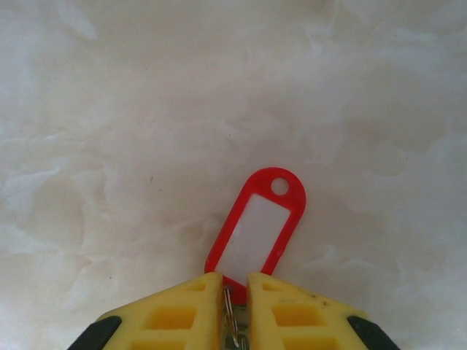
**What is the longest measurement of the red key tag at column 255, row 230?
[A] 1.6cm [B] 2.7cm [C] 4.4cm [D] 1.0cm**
C

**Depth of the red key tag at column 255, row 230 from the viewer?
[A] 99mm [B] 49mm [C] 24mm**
A

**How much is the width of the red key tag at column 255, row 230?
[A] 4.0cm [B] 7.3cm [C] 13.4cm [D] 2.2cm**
D

